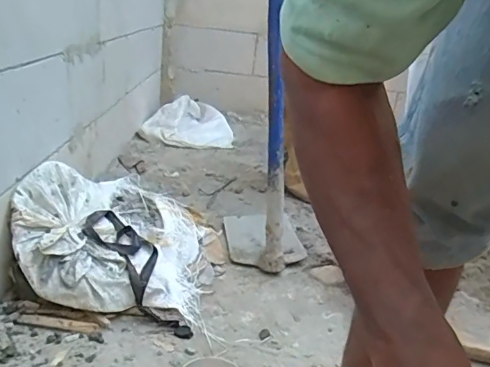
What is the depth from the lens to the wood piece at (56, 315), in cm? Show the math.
Edges: (14, 311), (109, 325)
True size across the line of sight ≈ 17.1 cm
Size in the image = √((109 − 14)² + (325 − 311)²) = 96 px
Focal length ≈ 470 px
Depth = focal length × true size / size in the image = 470 × 17.1 / 96 = 83.7 cm
